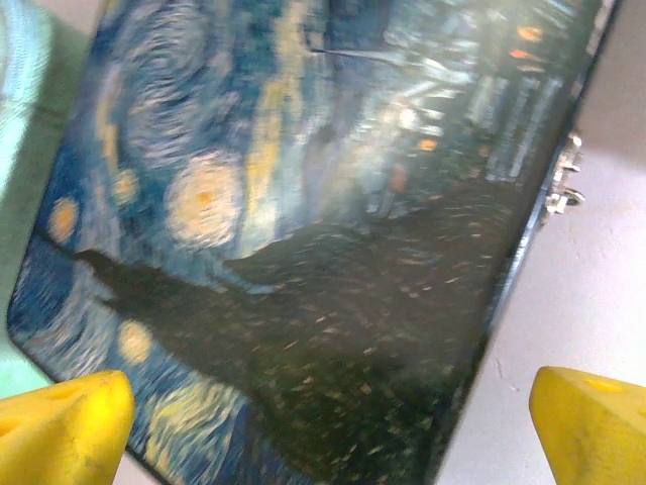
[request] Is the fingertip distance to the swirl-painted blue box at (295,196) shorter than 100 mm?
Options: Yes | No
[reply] Yes
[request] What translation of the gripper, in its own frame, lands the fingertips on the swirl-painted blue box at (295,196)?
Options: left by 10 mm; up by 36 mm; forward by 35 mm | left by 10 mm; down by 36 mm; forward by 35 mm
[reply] left by 10 mm; up by 36 mm; forward by 35 mm
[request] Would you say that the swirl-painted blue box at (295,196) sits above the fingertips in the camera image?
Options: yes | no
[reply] yes
